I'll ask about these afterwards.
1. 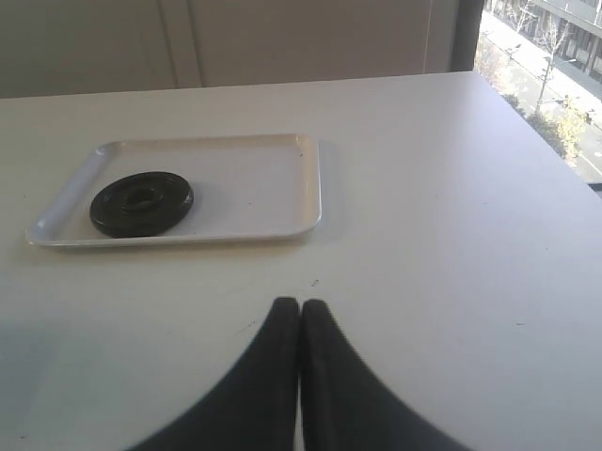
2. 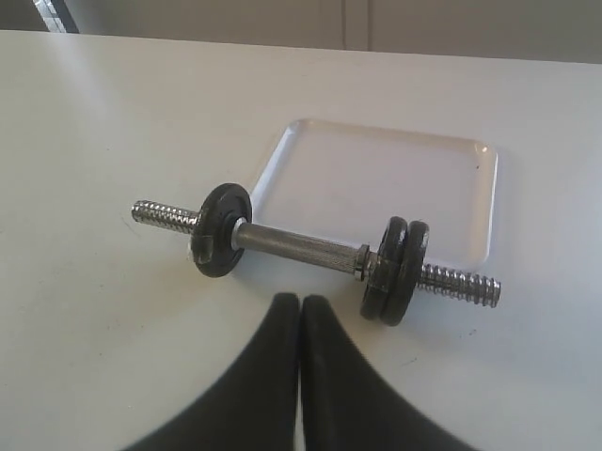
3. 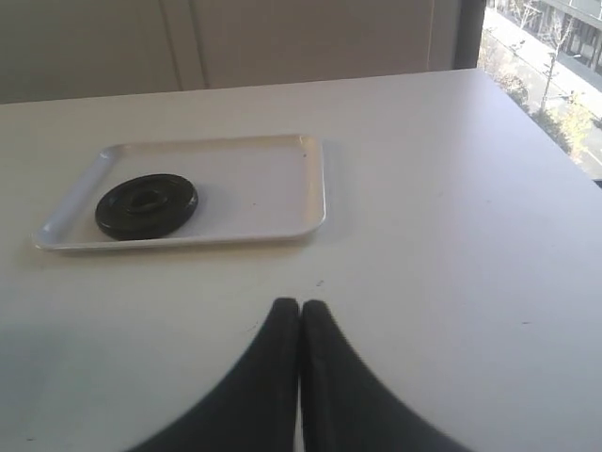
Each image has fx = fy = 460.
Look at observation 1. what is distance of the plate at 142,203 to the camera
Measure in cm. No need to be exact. 42
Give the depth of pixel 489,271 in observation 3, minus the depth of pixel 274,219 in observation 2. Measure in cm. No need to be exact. -17
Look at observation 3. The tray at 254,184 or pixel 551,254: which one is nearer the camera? pixel 551,254
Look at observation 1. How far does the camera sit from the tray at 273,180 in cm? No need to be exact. 48
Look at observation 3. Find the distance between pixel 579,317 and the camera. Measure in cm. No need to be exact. 30
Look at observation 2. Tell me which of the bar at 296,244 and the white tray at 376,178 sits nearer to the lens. bar
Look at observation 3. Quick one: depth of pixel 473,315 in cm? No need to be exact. 31
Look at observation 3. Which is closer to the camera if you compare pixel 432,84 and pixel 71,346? pixel 71,346
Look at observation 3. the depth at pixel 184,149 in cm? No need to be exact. 55
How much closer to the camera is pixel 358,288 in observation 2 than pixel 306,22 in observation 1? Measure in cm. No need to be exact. 33
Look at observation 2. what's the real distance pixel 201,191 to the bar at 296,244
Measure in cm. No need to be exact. 19
